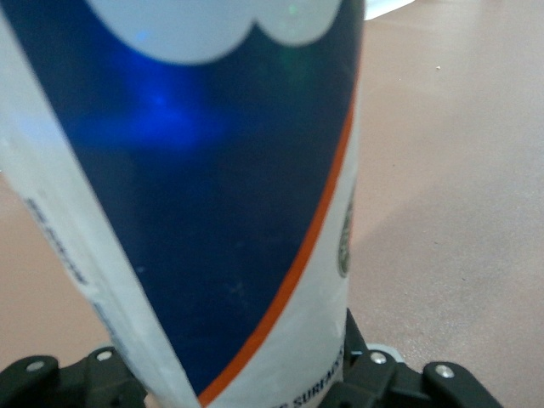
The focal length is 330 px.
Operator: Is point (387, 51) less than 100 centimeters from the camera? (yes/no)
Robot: Yes.
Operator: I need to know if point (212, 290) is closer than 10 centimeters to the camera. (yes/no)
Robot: Yes.
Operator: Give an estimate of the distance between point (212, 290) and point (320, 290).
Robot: 2.6 centimeters.
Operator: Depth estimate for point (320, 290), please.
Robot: 7.9 centimeters.
